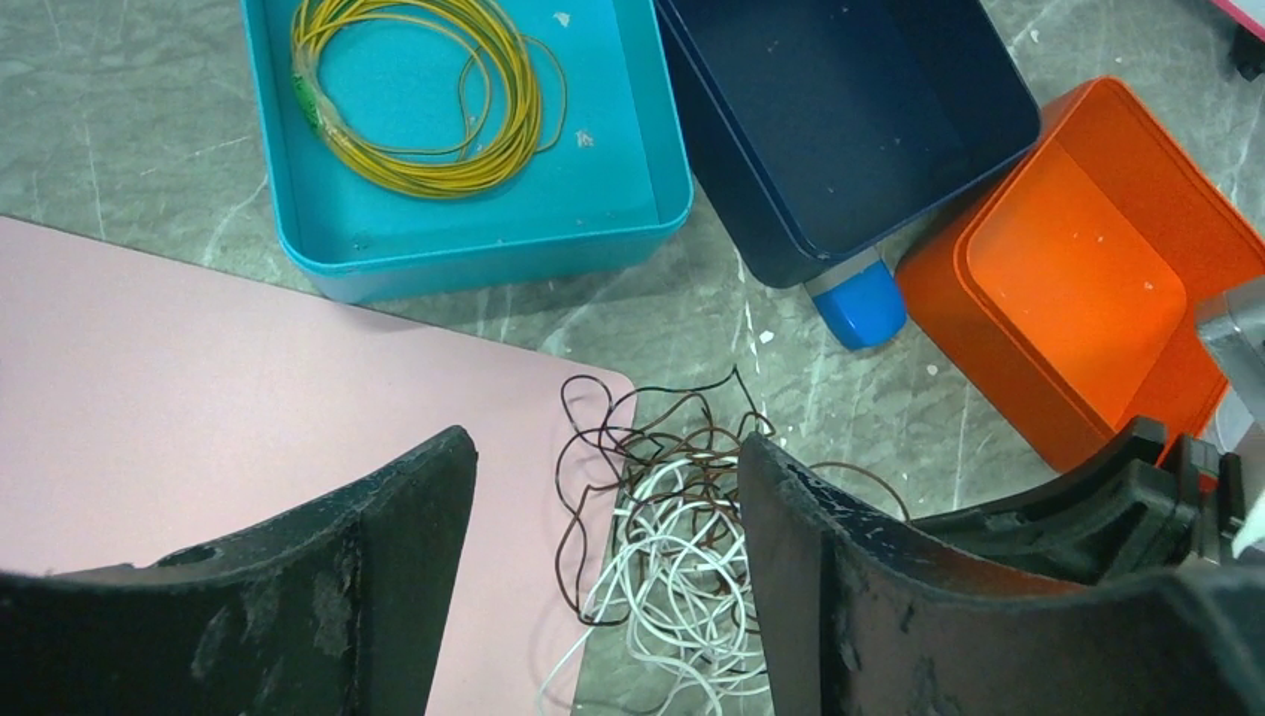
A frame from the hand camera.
Input: In a photo editor, should I drag the yellow coil located at column 472, row 33 right or left to bring it horizontally closer to the blue eraser located at column 862, row 305?
Output: right
Input: To guard the yellow coil located at column 472, row 33 against a sideways collision with the blue eraser located at column 862, row 305, on which side of the yellow coil located at column 472, row 33 should a bumper go, right or left?
Output: right
